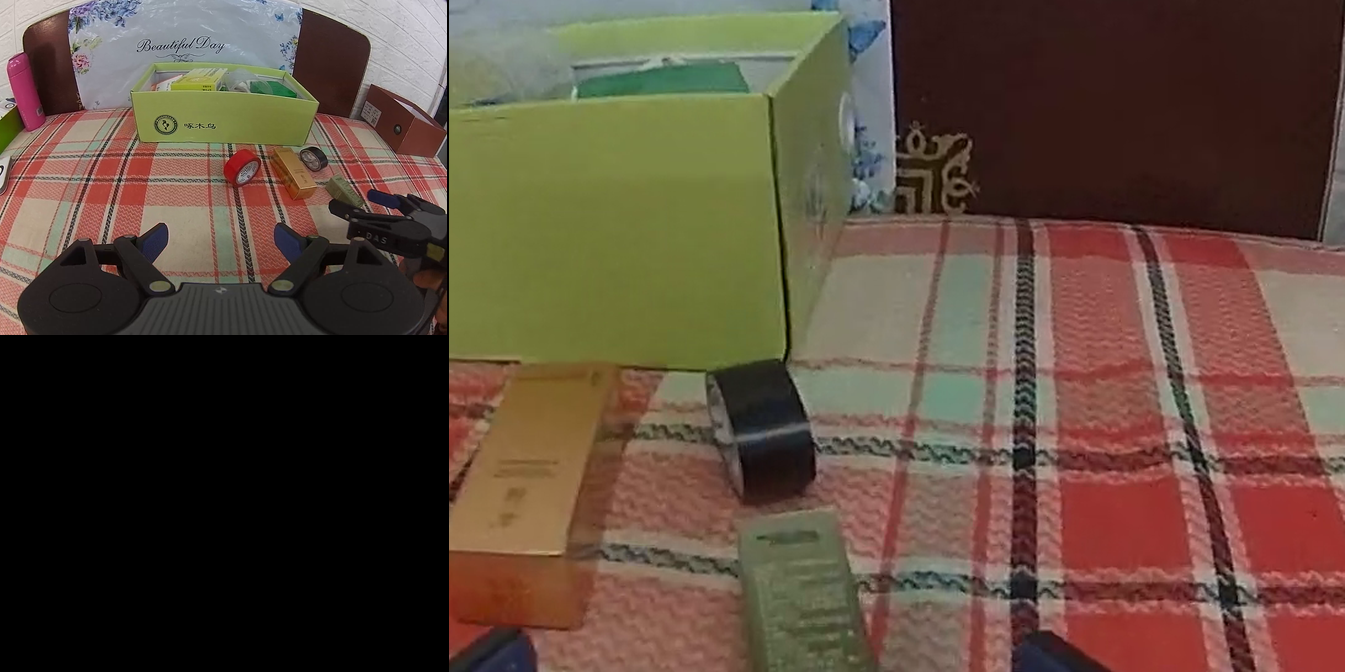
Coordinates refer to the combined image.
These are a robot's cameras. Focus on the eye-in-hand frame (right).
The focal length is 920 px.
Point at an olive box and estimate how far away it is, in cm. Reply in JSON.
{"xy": [815, 665], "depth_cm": 16.4}
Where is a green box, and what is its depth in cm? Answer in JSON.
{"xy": [484, 234], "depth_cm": 27.7}
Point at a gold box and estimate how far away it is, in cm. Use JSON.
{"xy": [528, 502], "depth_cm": 20.6}
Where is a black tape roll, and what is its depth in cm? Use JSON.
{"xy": [760, 427], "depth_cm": 22.6}
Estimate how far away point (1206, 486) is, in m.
0.226
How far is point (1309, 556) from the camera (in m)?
0.202
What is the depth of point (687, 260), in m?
0.269
